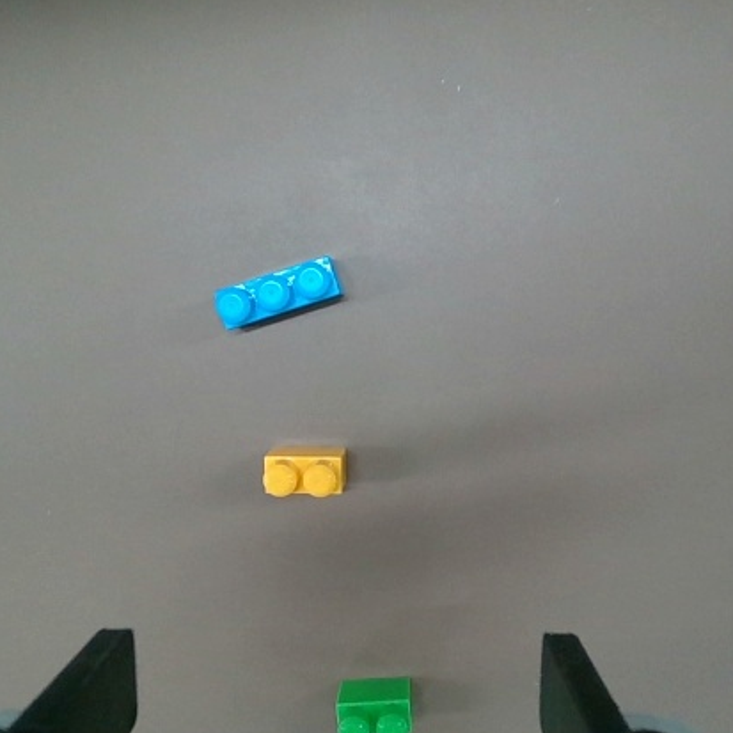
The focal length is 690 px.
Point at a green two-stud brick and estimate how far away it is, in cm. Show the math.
Pixel: (377, 712)
Edges: (335, 713), (412, 710)
Apparent size = sqrt((412 - 335)^2 + (713 - 710)^2) = 77 px
Physical size: about 6.4 cm
Depth = focal length * physical size / apparent size = 690 * 6.4 / 77 = 57.4 cm
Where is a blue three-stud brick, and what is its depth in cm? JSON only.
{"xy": [277, 293], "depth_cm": 52.6}
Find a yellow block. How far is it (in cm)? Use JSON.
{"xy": [306, 472], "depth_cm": 54.5}
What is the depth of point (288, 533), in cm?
59.8
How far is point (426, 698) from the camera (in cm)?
61.5
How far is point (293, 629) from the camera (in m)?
0.609
